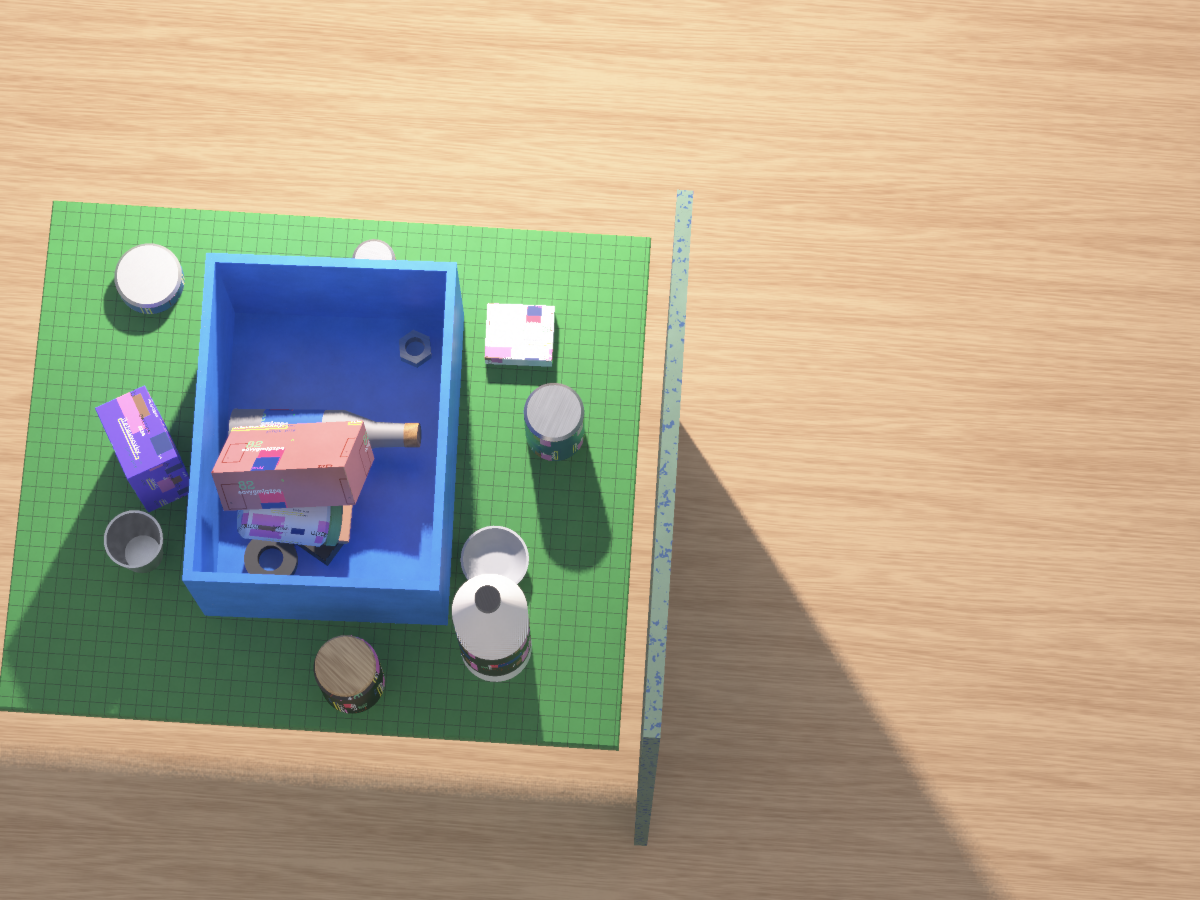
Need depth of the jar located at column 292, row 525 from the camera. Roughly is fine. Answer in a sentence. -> It's 3.8 meters away.
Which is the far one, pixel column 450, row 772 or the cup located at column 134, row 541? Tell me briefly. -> Farther: pixel column 450, row 772
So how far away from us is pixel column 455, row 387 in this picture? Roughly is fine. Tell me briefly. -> About 3.9 meters.
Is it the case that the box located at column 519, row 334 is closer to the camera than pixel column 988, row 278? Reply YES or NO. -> YES
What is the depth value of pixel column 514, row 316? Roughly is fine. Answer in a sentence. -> It's roughly 4.0 meters from the lens.
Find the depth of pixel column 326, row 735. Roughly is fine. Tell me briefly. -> About 4.8 meters.
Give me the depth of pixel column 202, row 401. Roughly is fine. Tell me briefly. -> About 3.8 meters from the camera.
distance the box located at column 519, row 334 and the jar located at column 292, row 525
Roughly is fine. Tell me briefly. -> Roughly 0.4 meters in a straight line.
